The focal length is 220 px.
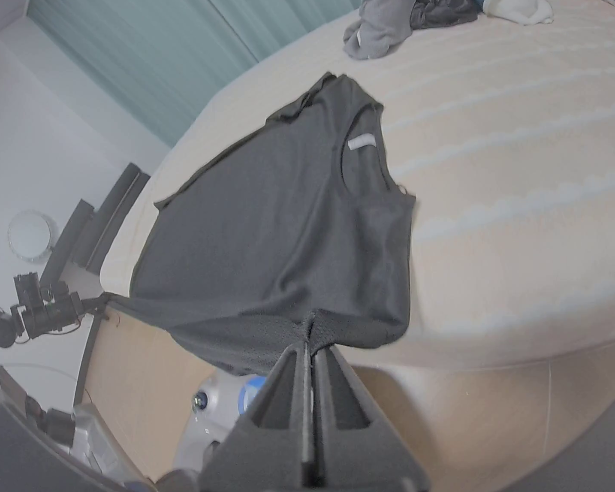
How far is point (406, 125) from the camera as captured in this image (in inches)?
8.80

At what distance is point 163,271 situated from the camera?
35.6 cm

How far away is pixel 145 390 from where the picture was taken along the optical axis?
935 mm

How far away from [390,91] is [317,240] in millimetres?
257

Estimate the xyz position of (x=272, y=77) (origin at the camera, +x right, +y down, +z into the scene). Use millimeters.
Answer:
(-123, -597, 659)

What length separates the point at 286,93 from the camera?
479 mm

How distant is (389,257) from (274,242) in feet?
0.411

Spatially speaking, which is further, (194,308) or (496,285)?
(194,308)

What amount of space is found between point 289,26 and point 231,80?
661 millimetres

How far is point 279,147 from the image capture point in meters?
0.345

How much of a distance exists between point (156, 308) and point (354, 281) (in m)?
0.317

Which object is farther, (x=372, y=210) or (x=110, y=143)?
(x=110, y=143)

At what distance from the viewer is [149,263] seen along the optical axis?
0.424 metres

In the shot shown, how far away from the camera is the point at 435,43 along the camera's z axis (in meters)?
0.273

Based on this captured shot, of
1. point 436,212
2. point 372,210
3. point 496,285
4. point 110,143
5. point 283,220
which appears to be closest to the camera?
point 496,285

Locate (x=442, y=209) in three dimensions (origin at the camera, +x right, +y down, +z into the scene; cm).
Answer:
(10.9, -2.8, 16.1)

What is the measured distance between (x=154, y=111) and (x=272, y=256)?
265.1 cm

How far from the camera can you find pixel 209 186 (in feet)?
1.415

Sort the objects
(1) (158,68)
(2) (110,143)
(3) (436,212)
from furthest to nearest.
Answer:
(2) (110,143) > (1) (158,68) > (3) (436,212)

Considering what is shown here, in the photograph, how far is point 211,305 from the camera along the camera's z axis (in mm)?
240

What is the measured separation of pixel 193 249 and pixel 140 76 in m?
2.359

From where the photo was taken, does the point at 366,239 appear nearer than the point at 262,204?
Yes

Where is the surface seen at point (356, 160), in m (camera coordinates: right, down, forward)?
(0.054, -0.093, 0.228)
